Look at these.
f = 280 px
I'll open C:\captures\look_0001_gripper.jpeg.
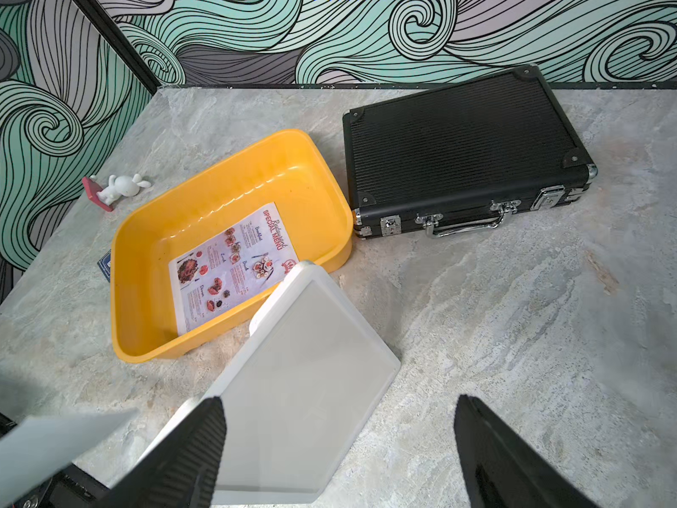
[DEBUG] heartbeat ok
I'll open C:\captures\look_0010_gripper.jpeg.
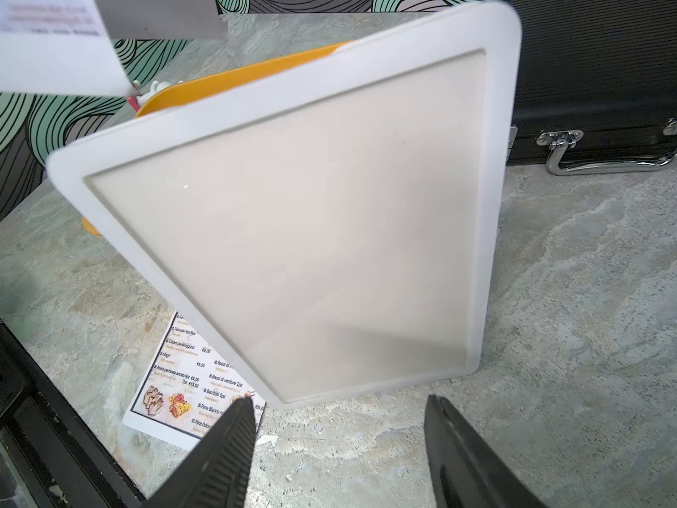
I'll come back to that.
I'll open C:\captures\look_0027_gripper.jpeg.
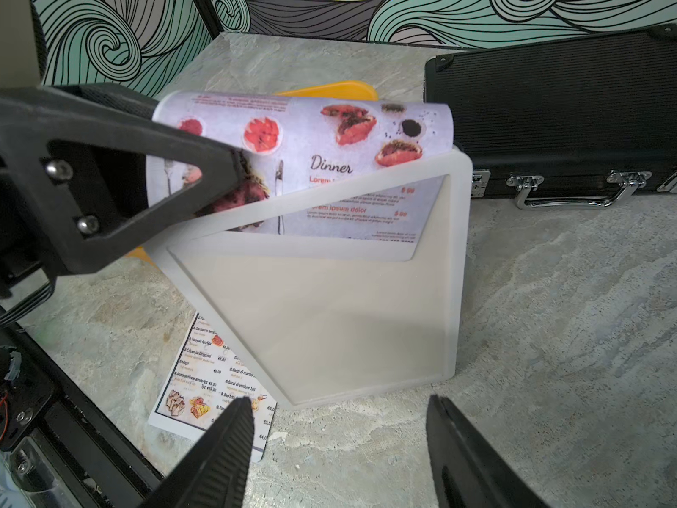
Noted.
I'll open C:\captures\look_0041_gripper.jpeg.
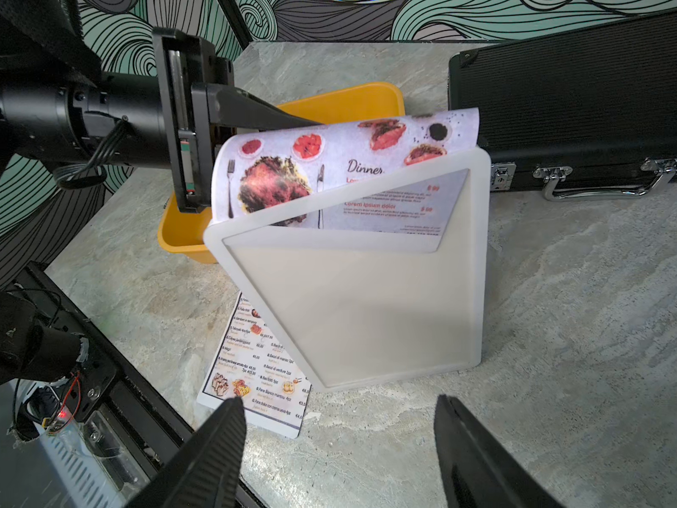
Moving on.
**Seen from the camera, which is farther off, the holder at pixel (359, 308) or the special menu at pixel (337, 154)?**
The holder

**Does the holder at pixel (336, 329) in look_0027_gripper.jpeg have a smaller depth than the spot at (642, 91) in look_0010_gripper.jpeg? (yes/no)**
Yes

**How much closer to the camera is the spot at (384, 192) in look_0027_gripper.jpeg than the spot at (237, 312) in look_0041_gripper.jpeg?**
9.7 in

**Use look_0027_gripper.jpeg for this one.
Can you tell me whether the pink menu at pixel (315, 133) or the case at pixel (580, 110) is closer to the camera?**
The pink menu

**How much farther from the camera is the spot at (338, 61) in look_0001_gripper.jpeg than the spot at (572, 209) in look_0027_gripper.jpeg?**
10.0 in

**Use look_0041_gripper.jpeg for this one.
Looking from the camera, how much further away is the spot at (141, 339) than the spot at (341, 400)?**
About 4.0 in

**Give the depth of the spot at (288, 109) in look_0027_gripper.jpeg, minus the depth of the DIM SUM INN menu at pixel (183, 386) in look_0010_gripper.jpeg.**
-5.3 in

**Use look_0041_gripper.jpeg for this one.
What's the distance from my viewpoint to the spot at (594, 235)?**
About 12.5 in

